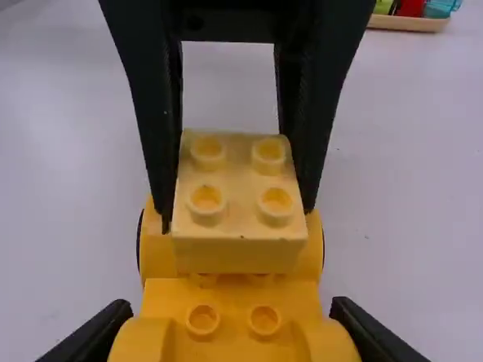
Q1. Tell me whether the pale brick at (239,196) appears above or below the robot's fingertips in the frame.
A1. Above

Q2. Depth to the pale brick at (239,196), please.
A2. 0.083m

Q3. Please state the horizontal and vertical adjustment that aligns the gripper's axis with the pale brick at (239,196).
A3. Right: 0.001m, up: 0.037m

